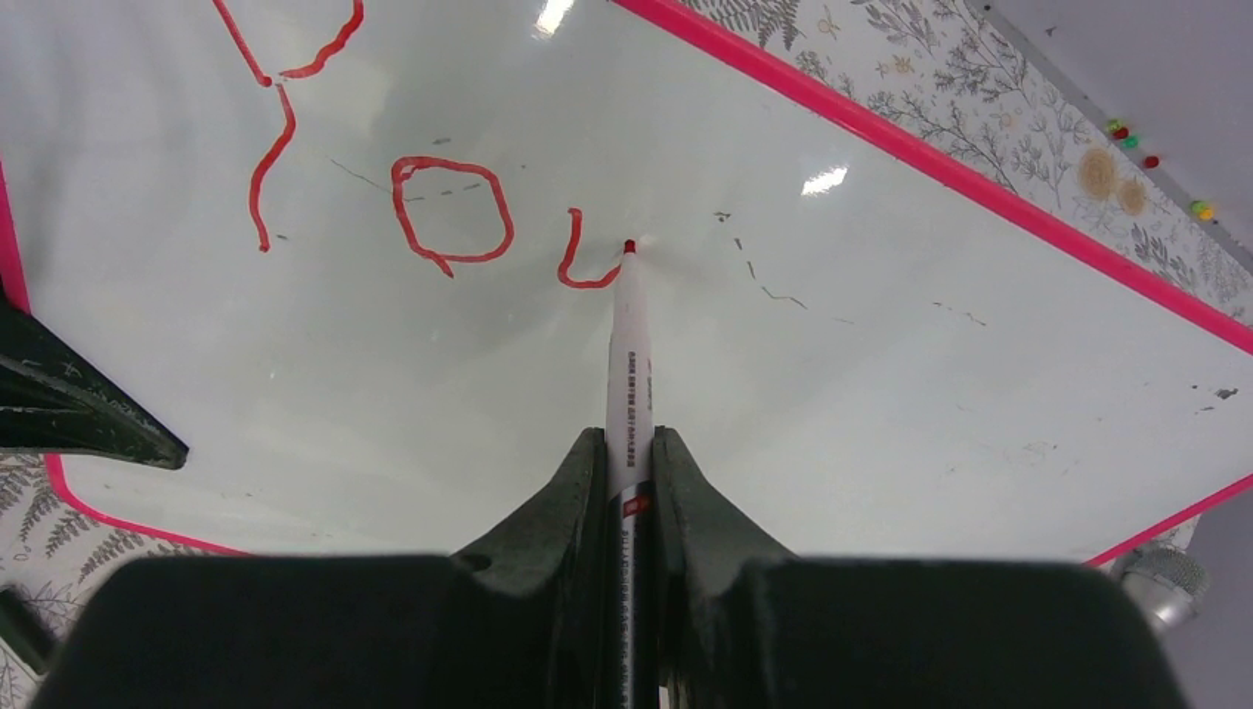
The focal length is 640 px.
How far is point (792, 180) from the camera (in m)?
0.163
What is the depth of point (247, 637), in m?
0.031
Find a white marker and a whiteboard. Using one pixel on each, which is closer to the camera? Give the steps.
White marker: at (628, 414), depth ≈ 12.6 cm
Whiteboard: at (941, 392), depth ≈ 21.1 cm
Compare the depths: 12.6 < 21.1
Closer to the camera: white marker
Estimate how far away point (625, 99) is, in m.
0.150
